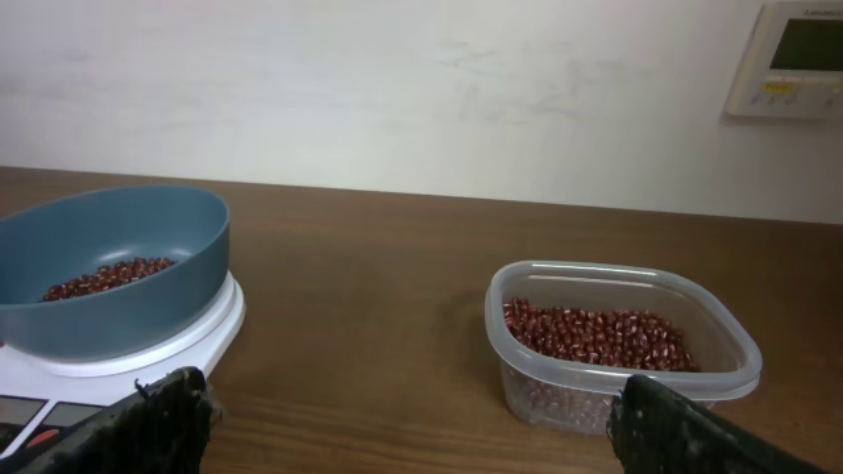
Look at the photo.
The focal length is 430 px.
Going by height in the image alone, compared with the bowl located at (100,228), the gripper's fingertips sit lower.
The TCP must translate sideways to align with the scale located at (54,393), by 23.7cm left.
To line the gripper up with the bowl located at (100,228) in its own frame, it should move 27.3cm left and 7.3cm down.
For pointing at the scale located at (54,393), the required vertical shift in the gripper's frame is down.
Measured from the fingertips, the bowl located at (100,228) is 38.3cm away.
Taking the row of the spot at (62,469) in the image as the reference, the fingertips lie above it.
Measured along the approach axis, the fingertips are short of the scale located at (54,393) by 13.4cm.
